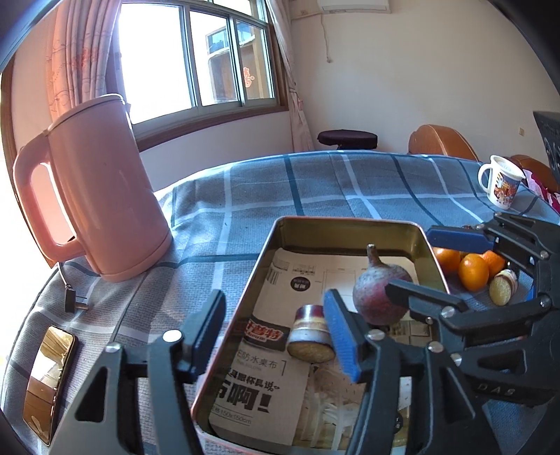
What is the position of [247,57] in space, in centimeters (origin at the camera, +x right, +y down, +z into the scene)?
(-24.3, -166.7, 142.7)

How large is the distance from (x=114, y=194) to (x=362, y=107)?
248.2 centimetres

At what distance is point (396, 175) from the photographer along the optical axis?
33.0 centimetres

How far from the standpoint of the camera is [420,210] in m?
0.280

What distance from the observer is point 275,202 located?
0.318 metres

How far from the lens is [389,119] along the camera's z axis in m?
1.822

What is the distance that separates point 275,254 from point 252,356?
0.364 feet

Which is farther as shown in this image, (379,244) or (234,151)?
(234,151)

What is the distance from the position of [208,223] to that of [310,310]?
0.212 metres

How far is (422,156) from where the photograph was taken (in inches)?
13.76

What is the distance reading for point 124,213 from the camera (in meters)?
0.216

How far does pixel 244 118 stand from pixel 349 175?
1.456 meters

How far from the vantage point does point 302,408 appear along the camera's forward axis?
10.7cm

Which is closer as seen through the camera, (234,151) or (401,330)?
(401,330)

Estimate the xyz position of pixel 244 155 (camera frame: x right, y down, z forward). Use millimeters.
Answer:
(-232, -653, 1574)

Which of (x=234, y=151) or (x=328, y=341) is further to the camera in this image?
(x=234, y=151)

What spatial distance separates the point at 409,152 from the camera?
172.1 cm

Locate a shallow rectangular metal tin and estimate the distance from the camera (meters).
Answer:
(345, 228), 0.207 meters

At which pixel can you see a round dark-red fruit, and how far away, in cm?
(380, 292), 13.1 cm
